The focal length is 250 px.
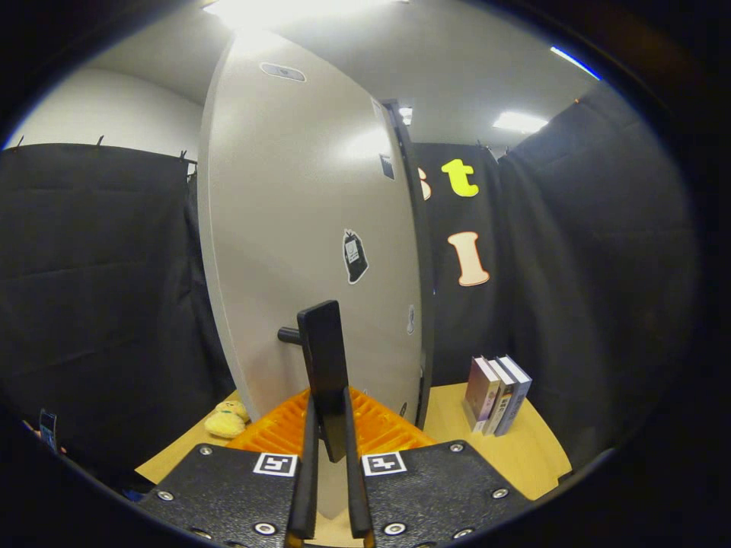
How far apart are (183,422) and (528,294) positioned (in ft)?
5.888

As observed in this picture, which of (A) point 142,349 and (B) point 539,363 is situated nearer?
(A) point 142,349

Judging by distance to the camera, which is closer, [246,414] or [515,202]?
[246,414]

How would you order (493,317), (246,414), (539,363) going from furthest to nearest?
1. (493,317)
2. (539,363)
3. (246,414)

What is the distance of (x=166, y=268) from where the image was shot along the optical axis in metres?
0.886

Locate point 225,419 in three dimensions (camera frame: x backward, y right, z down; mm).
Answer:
(-517, -391, 485)

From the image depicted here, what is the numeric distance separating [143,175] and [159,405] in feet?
4.041

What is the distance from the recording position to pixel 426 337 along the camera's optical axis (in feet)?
1.451

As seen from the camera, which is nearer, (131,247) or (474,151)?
(131,247)

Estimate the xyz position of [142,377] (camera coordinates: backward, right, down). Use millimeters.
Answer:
(-606, -879, 476)

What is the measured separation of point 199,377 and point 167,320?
34.5 centimetres

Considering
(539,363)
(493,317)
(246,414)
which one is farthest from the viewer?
(493,317)

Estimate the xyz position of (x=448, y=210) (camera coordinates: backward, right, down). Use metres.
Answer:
(-1.294, 0.464, -0.402)

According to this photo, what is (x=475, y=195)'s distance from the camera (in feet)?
4.224

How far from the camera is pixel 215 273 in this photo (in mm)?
101

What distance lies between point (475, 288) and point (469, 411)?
0.794 metres

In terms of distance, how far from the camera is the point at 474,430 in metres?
0.516

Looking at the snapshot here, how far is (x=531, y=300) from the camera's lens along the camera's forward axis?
1.046 m

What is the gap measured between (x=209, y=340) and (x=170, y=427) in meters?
0.544

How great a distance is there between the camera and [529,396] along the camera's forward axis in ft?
2.954

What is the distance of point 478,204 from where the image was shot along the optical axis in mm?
1282

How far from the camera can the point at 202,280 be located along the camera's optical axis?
3.207 ft

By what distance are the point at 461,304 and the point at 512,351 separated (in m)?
0.438
